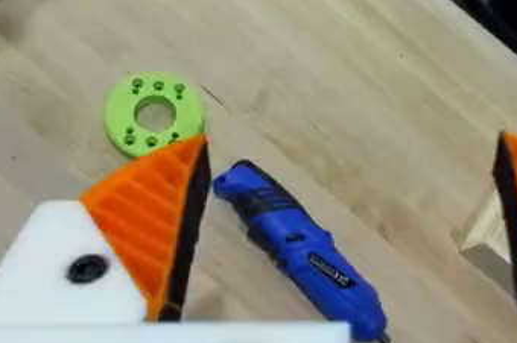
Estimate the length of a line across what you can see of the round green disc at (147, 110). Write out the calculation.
Physical size ≈ 8.6 cm
Opposite edges: (106, 127), (195, 92)
Size in pixels = √((195 - 106)² + (127 - 92)²) = 96 px
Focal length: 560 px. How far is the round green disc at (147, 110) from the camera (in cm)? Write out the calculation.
Distance = focal length · physical size / size in pixels = 560 · 8.6 / 96 = 50.2 cm
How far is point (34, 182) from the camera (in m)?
0.485
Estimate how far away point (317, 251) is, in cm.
49.8
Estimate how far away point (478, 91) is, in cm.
67.8
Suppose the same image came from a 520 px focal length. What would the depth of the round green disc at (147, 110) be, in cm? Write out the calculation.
Distance = focal length · physical size / size in pixels = 520 · 8.6 / 96 = 46.6 cm
